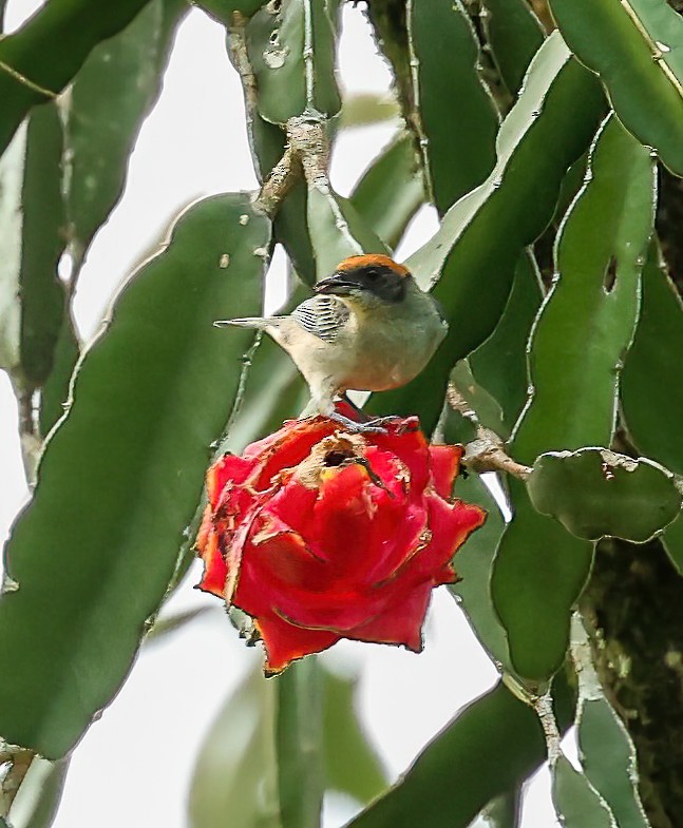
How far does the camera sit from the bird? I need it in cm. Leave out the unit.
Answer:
78.4
